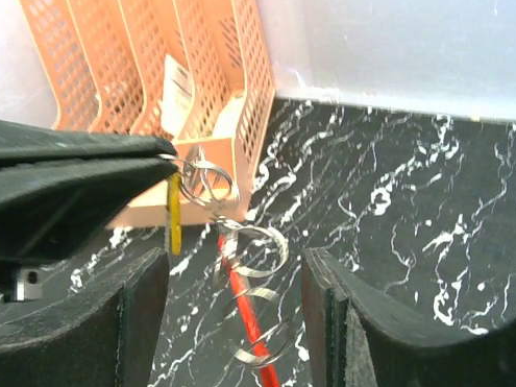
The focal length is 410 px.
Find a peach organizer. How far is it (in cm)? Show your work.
Location: (107, 17)
Edge pixels: (52, 88), (274, 88)
Span in pixels = 274 - 52 = 222 px
Real span ≈ 35.9 cm
Depth = focal length * real span / span in pixels = 410 * 35.9 / 222 = 66.3 cm
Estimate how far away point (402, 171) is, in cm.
51.2
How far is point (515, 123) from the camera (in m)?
0.520
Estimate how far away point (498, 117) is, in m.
0.535
